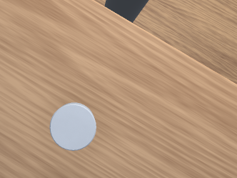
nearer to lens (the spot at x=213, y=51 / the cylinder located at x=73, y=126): the cylinder located at x=73, y=126
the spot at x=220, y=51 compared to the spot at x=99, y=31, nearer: the spot at x=99, y=31
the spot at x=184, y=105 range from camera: 0.41 m
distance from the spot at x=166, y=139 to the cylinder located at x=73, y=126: 0.14 m
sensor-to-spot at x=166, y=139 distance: 0.41 m
